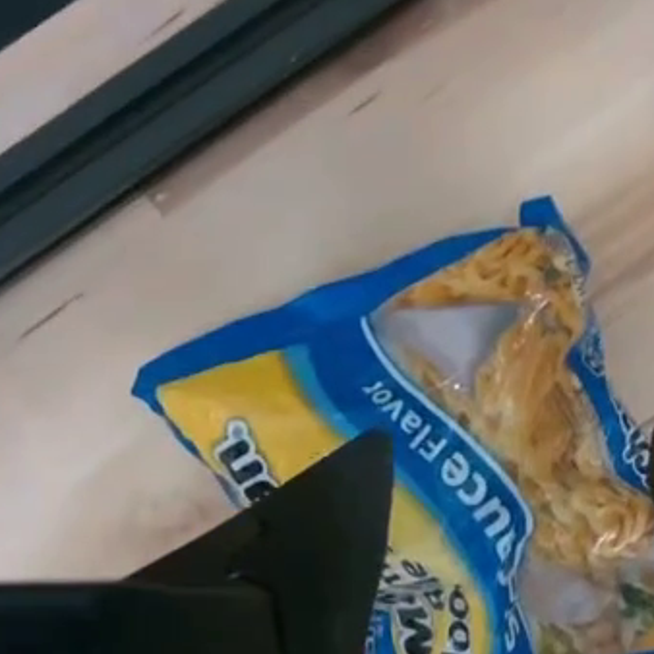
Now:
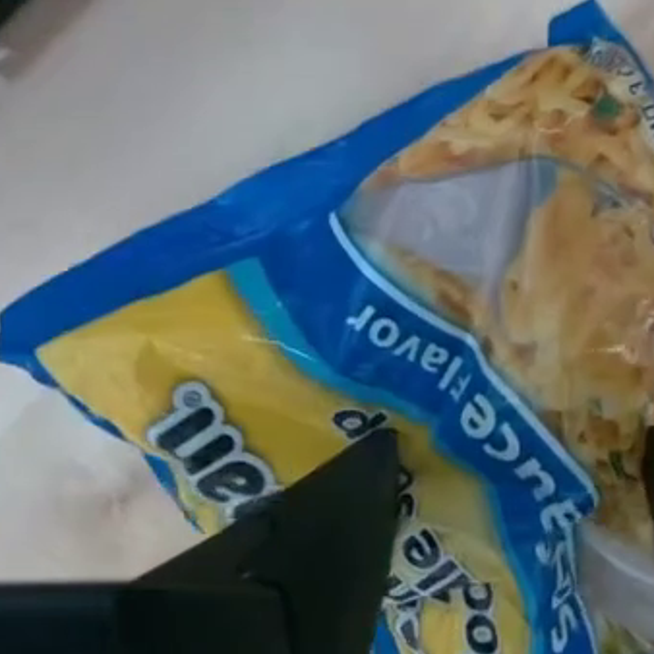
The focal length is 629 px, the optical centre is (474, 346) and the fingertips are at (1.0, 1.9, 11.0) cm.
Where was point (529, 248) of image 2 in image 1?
[498, 355]
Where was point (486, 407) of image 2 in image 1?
[462, 461]
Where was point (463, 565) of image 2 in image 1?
[445, 584]
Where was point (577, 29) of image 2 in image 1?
[538, 215]
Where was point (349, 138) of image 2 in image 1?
[381, 270]
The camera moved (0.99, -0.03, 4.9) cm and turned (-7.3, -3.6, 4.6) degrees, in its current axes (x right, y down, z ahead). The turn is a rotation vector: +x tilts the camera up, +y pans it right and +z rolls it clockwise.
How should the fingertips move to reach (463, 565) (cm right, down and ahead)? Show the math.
Match in image 1: (445, 584)
Lens distortion: small
Corrected for the turn = (445, 584) rotated by (7.3, 3.6, -4.6) degrees = (500, 496)
Shift in y = 496 - 565 = -69 px
Pixels from centre = 496 - 346 = 150 px
Depth = (focal length * move down - pixels from centre * move ahead) / shift = (629 * (-0.03) - 150 * 4.9) / (-69) = (-18.87 - 735) / (-69) = -753.87 / (-69) = 10.9 cm
Right of the camera = (x - centre x) * depth / focal length = (463 - 474) * 10.9 / 629 = -0.2 cm
Down from the camera = (y - centre y) * depth / focal length = (565 - 346) * 10.9 / 629 = 3.8 cm
Offset = (right, down, depth) - fingertips = (-0.2, 3.8, 10.9) - (1.0, 1.9, 11.0) = (-1.2, 1.9, -0.1) cm
Between the fingers? maybe
